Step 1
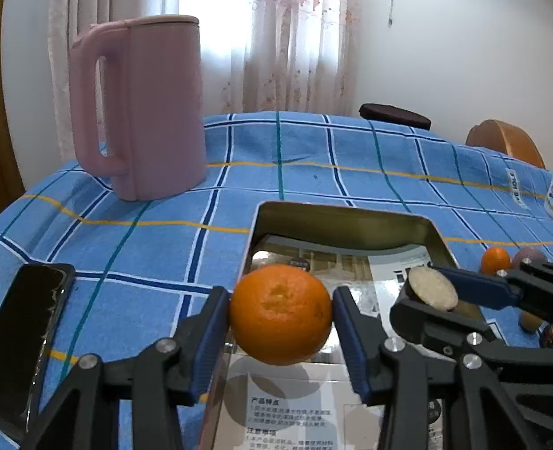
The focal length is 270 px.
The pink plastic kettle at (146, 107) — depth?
around 0.245 metres
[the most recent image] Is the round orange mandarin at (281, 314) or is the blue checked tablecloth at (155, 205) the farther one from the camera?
the blue checked tablecloth
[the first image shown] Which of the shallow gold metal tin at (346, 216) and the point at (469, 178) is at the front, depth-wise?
the shallow gold metal tin at (346, 216)
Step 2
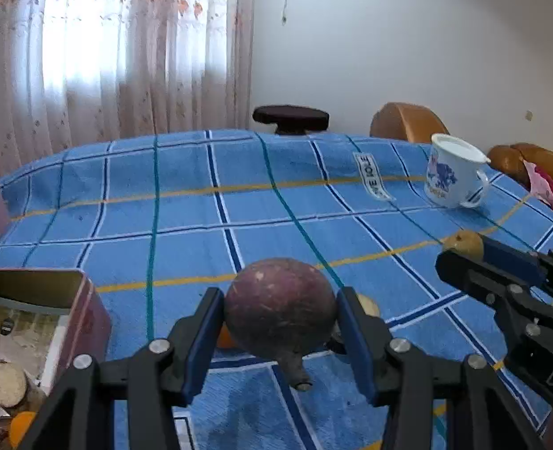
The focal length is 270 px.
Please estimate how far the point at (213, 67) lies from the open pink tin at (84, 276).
around 2.020 metres
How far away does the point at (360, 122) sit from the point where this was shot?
around 2.252 metres
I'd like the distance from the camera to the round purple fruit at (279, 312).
around 0.097 metres
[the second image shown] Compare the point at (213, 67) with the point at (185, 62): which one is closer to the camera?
the point at (185, 62)
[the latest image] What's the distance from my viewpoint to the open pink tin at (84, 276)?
around 0.143 metres
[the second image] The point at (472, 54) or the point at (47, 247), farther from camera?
the point at (472, 54)
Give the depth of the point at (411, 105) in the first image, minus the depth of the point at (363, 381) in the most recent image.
2.035 metres
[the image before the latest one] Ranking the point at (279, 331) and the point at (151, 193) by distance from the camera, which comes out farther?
the point at (151, 193)
